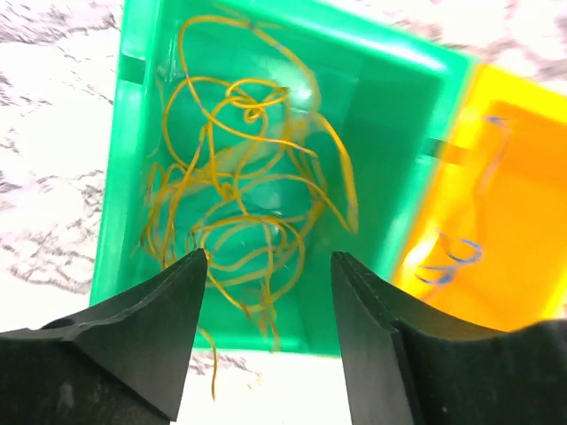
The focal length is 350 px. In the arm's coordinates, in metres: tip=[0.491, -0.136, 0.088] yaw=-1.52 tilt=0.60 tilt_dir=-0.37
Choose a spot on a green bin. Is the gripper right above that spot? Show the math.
Green bin: pixel (392, 88)
Spot straight below the gripper: (246, 213)
Gap right in the image ≈ 0.061 m
Gap up in the image ≈ 0.070 m
Image right, in the arm's axes = (cos(yaw), sin(yaw)) = (cos(-1.52), sin(-1.52)) = (0.051, -0.999)
Image up, in the arm's axes = (-sin(yaw), cos(yaw)) = (0.999, 0.051)
Move = gap right × image right + gap up × image up = 0.061 × (0.051, -0.999) + 0.070 × (0.999, 0.051) = (0.073, -0.057) m
Target = tip + move = (0.491, -0.136) + (0.073, -0.057) = (0.564, -0.193) m
Distance to move = √(0.073² + (-0.057)²) = 0.093 m
Lined up (within 0.02 m)? 0.093 ≥ 0.02, so no
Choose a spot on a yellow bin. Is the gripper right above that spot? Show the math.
Yellow bin: pixel (515, 288)
Spot straight below the gripper: (246, 213)
Gap right in the image ≈ 0.157 m
Gap up in the image ≈ -0.046 m
Image right, in the arm's axes = (cos(yaw), sin(yaw)) = (cos(-1.52), sin(-1.52)) = (0.051, -0.999)
Image up, in the arm's axes = (-sin(yaw), cos(yaw)) = (0.999, 0.051)
Move = gap right × image right + gap up × image up = 0.157 × (0.051, -0.999) + (-0.046) × (0.999, 0.051) = (-0.038, -0.159) m
Target = tip + move = (0.491, -0.136) + (-0.038, -0.159) = (0.453, -0.295) m
Distance to move = √((-0.038)² + (-0.159)²) = 0.163 m
Lined up (within 0.02 m)? 0.163 ≥ 0.02, so no
